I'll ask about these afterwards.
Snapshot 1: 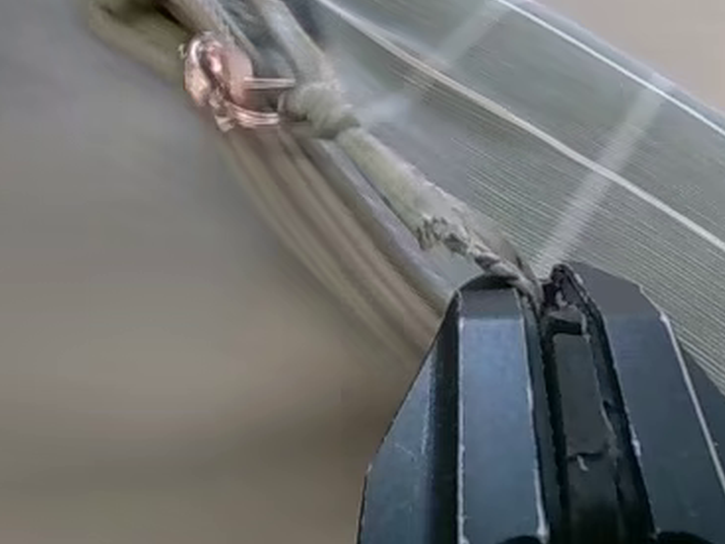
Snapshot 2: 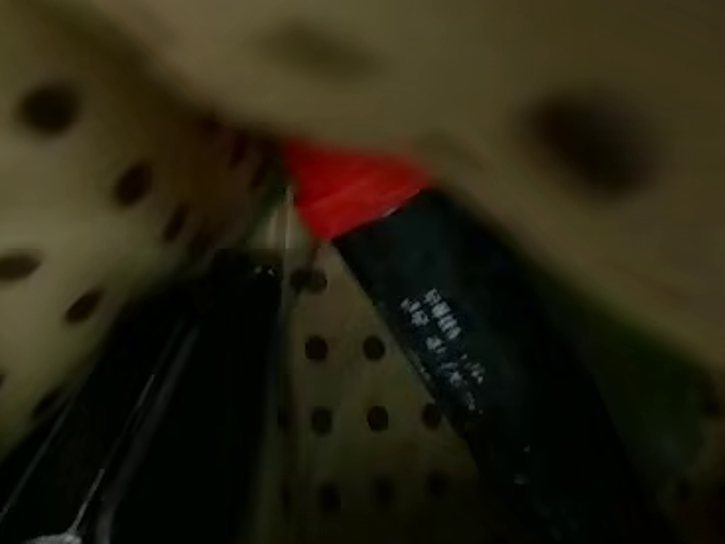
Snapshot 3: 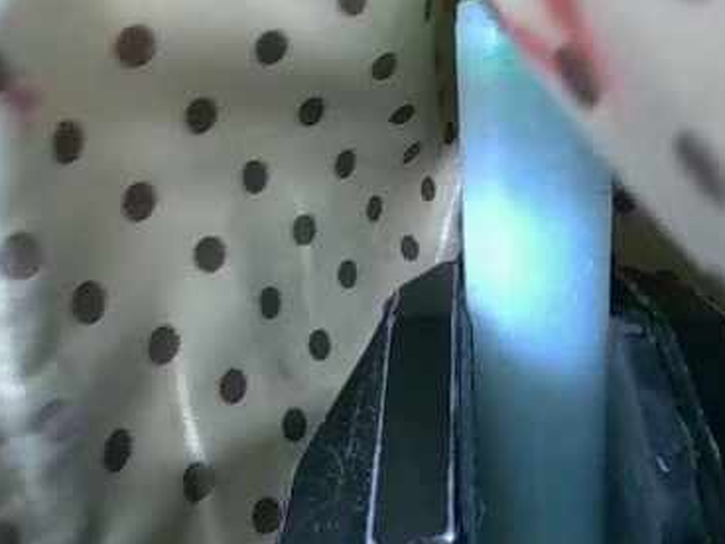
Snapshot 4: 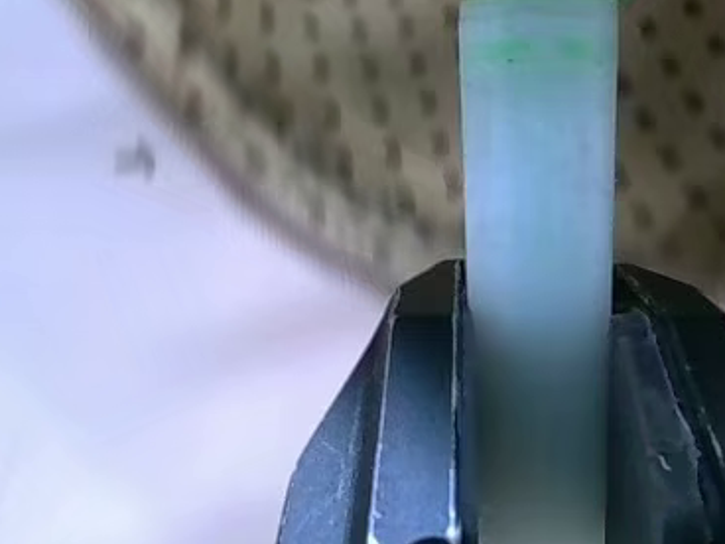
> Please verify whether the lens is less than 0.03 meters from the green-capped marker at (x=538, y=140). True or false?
false
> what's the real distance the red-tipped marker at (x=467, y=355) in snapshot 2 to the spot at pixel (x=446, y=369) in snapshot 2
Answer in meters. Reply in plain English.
The spot at pixel (x=446, y=369) in snapshot 2 lies at a distance from the red-tipped marker at (x=467, y=355) in snapshot 2 of about 0.003 meters.
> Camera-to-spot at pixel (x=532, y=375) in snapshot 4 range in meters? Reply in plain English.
The scene depth at the spot at pixel (x=532, y=375) in snapshot 4 is 0.077 meters.
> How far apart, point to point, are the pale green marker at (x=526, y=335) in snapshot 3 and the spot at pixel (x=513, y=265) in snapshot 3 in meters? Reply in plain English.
Measured point to point, the pale green marker at (x=526, y=335) in snapshot 3 and the spot at pixel (x=513, y=265) in snapshot 3 are 0.007 meters apart.
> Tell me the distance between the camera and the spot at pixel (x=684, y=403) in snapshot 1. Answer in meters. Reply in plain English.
The spot at pixel (x=684, y=403) in snapshot 1 is at a depth of 0.067 meters.
